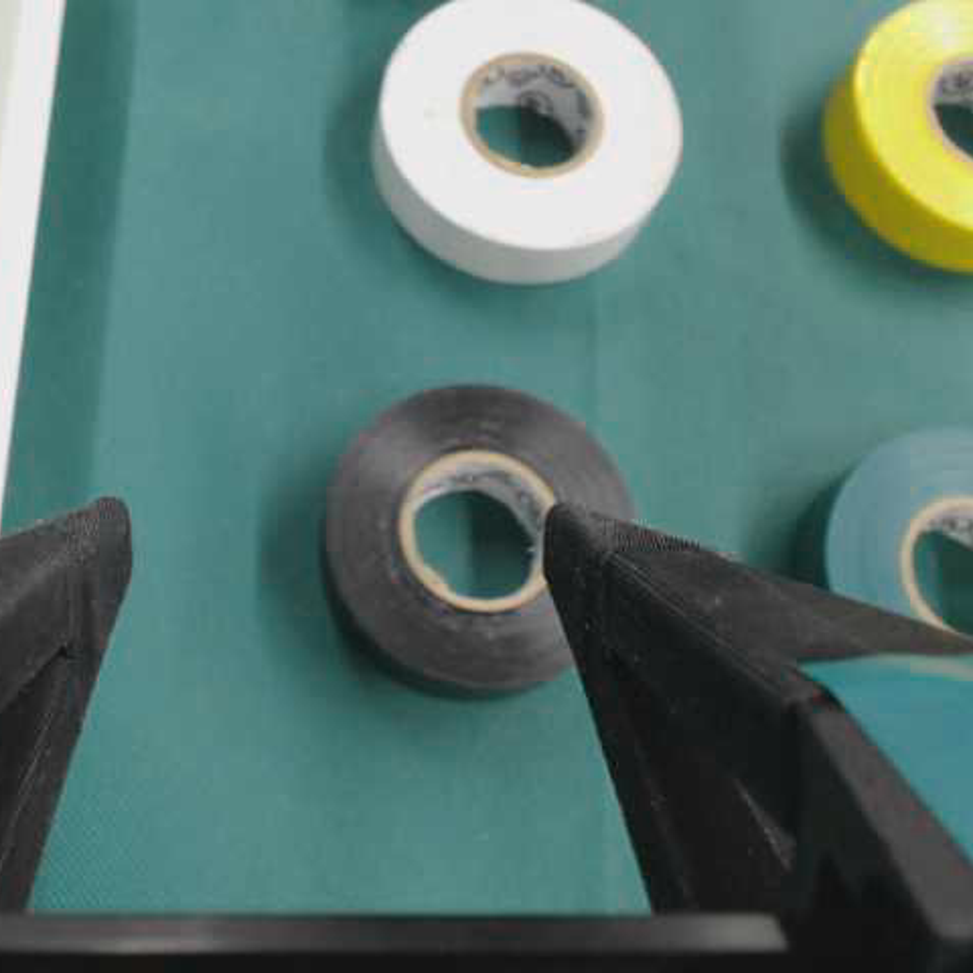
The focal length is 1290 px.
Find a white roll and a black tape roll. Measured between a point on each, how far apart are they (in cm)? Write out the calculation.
White roll: pixel (509, 221), depth ~ 30.9 cm
Black tape roll: pixel (503, 444), depth ~ 28.9 cm
Difference in the image plane ~ 5.4 cm
Depth difference = 30.9 - 28.9 = 2.0 cm
Distance = sqrt(difference in the image plane**2 + depth difference**2) = sqrt(5.4**2 + 2.0**2) = 5.8 cm
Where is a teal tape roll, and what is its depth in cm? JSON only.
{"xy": [909, 491], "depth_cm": 29.6}
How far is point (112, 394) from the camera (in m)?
0.303
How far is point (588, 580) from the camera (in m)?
0.150
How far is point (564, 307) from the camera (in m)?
0.323
